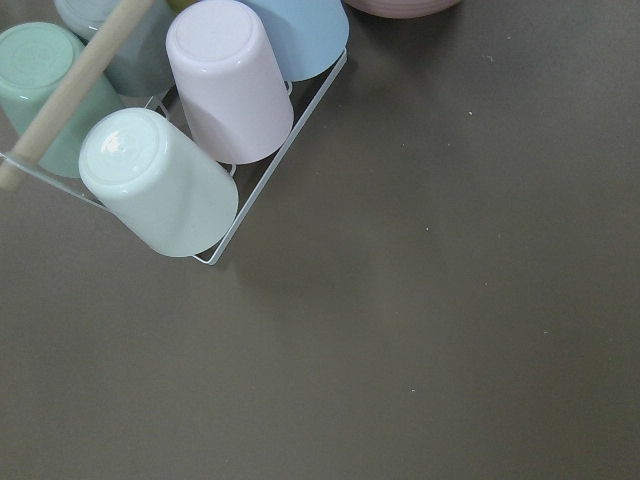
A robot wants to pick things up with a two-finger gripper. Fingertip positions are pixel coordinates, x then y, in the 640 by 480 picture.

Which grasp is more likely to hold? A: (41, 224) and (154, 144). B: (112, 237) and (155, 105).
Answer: B

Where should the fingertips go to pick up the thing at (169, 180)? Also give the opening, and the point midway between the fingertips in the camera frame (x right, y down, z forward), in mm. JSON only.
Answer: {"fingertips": [[98, 220], [202, 127]], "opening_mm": 83, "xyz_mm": [-102, -42, 279]}

